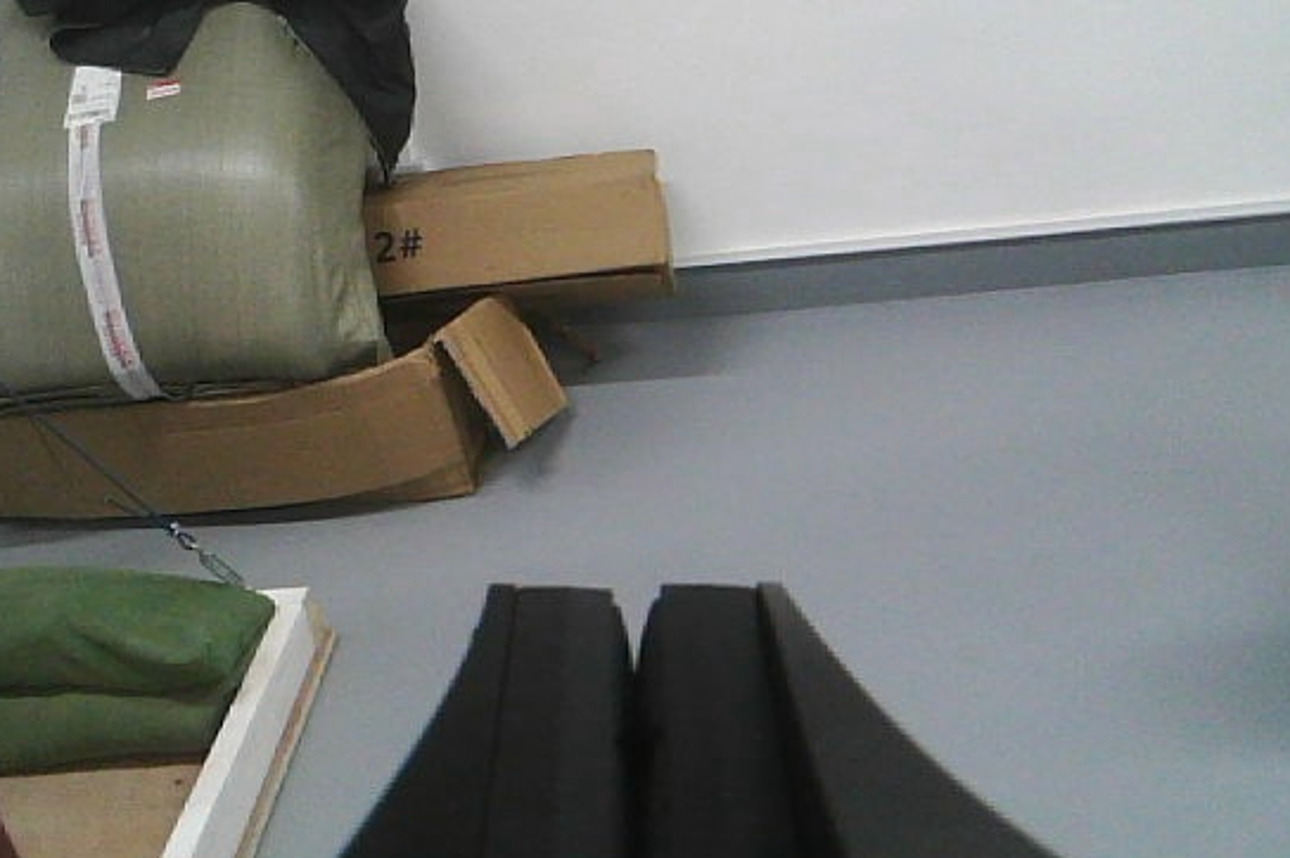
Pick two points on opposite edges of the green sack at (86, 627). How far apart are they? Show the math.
True size ≈ 14.4 cm
Edge pixels: (86, 569), (87, 687)
Apparent size = √((87 − 86)² + (687 − 569)²) = 118 px
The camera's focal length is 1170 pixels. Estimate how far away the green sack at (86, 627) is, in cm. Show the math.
Depth = focal length × true size ÷ apparent size = 1170 × 14.4 ÷ 118 = 142.8 cm
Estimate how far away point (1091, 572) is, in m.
1.484
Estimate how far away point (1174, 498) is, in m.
1.591
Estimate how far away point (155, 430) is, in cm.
170.4
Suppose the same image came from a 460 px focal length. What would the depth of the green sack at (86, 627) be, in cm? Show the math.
Depth = focal length × true size ÷ apparent size = 460 × 14.4 ÷ 118 = 56.1 cm
